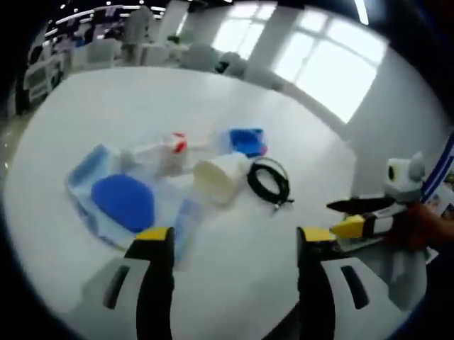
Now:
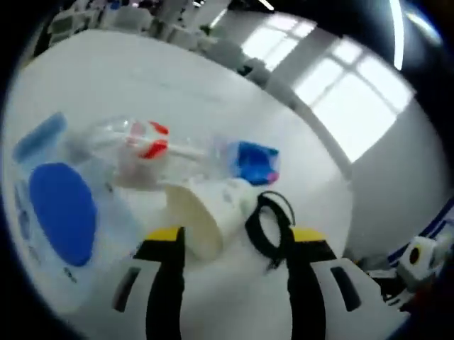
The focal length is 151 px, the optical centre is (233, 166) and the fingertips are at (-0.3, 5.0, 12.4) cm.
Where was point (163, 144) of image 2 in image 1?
[184, 143]
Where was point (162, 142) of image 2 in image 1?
[183, 142]
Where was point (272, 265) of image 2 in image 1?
[275, 207]
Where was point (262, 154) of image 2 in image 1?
[250, 134]
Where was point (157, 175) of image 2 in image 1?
[183, 164]
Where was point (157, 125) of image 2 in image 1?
[176, 133]
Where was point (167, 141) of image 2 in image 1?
[186, 141]
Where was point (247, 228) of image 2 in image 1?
[249, 184]
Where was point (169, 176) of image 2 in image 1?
[190, 162]
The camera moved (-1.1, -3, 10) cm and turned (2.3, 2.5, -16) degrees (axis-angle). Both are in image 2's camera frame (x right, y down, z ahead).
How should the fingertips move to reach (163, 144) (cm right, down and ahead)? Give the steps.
In image 1: (184, 143)
Lens distortion: too large to triangulate
Depth ≈ 13.1 cm
Right of the camera ≈ -6.6 cm
Down from the camera ≈ -2.0 cm
Offset = (right, down, depth) - fingertips = (-6.6, -2.0, 13.1) - (-0.3, 5.0, 12.4) = (-6.3, -7.0, 0.7) cm
Between the fingers? no
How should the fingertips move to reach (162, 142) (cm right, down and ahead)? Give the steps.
In image 1: (183, 142)
Lens distortion: too large to triangulate
Depth ≈ 13.2 cm
Right of the camera ≈ -6.7 cm
Down from the camera ≈ -2.3 cm
Offset = (right, down, depth) - fingertips = (-6.7, -2.3, 13.2) - (-0.3, 5.0, 12.4) = (-6.4, -7.3, 0.8) cm
Between the fingers? no
